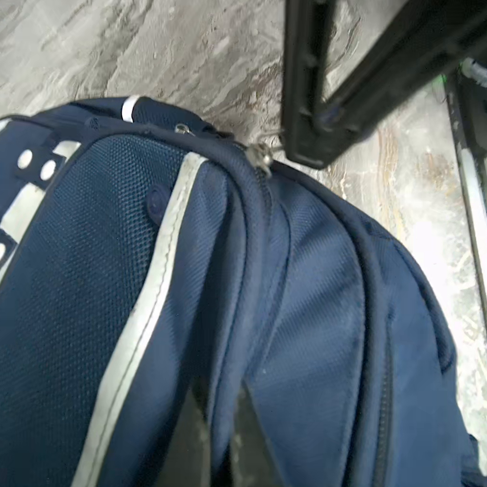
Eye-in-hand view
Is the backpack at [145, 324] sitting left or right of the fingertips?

left

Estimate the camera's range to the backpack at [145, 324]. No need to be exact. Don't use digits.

ten centimetres

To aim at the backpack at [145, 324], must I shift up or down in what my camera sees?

up

